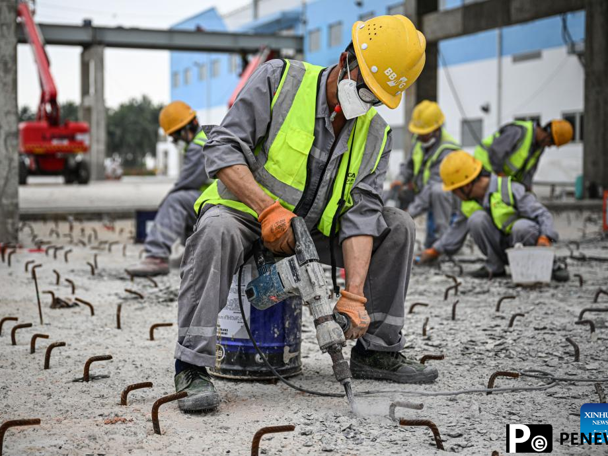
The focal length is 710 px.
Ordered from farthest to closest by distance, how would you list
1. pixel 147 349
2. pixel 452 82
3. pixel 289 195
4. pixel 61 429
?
1. pixel 452 82
2. pixel 147 349
3. pixel 289 195
4. pixel 61 429

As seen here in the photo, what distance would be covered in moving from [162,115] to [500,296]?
10.5 ft

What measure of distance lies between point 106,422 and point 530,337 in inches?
95.4

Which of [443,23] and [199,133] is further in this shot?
[443,23]

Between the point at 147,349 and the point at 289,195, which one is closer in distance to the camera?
the point at 289,195

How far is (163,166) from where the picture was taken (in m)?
49.4

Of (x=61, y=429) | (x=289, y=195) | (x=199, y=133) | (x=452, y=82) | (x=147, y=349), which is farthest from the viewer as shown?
(x=452, y=82)

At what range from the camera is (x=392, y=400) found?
9.71ft

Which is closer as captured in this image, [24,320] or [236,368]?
[236,368]

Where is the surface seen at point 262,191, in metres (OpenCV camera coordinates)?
(-0.17, -0.15, 2.89)

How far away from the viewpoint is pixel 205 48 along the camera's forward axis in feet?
80.3

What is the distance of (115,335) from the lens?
4064 millimetres

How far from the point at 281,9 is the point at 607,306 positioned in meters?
36.8

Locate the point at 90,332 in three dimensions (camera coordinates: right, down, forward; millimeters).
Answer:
(-1235, 601, 4101)

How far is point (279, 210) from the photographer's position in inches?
111

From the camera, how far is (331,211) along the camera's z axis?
309cm

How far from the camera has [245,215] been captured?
9.75 feet

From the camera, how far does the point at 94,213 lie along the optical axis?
10787 mm

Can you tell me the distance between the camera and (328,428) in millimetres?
2615

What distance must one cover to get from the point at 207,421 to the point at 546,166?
2251 centimetres

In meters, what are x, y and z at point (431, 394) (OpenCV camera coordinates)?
(0.53, 0.69, 2.95)

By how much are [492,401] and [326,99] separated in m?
1.45

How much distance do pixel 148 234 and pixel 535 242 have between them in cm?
332
